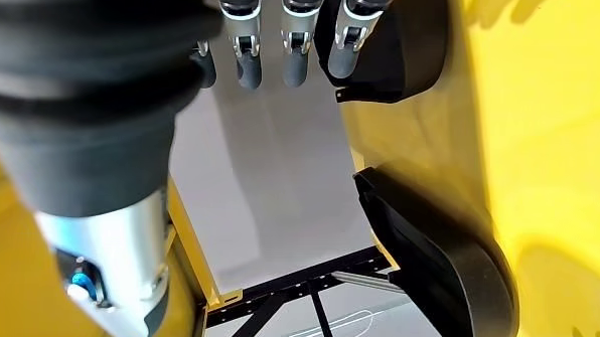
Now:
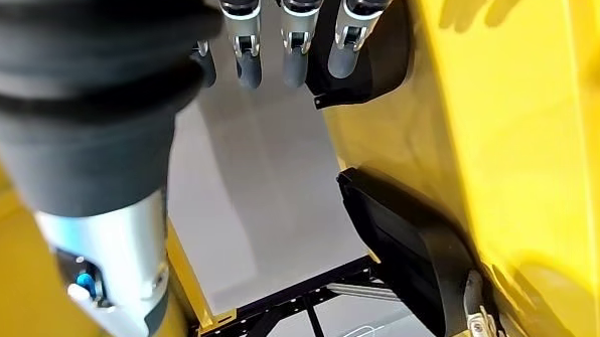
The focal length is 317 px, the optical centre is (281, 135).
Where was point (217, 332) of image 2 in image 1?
[224, 310]
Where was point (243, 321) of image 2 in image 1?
[248, 302]
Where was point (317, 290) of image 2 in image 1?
[322, 276]
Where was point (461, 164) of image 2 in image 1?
[491, 170]
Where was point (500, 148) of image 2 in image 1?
[539, 159]
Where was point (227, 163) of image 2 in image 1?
[237, 146]
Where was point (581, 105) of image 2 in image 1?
out of view
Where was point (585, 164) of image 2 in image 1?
out of view
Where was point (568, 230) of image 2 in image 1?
out of view
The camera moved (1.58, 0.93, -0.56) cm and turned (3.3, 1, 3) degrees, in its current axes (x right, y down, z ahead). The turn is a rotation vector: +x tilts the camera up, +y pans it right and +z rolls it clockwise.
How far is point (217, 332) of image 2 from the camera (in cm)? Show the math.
In image 1: (224, 310)
Lens distortion: small
Corrected for the turn = (224, 310) rotated by (-3.3, -1, -3) degrees = (226, 338)
Shift in x = 226 - 217 = 9 px, too small to triangulate
Depth by eye ≈ 57.1 cm
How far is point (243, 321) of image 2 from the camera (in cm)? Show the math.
In image 1: (248, 302)
Lens distortion: small
Corrected for the turn = (248, 302) rotated by (-3.3, -1, -3) degrees = (251, 328)
Shift in x = 251 - 243 = 8 px, too small to triangulate
Depth by eye ≈ 57.6 cm
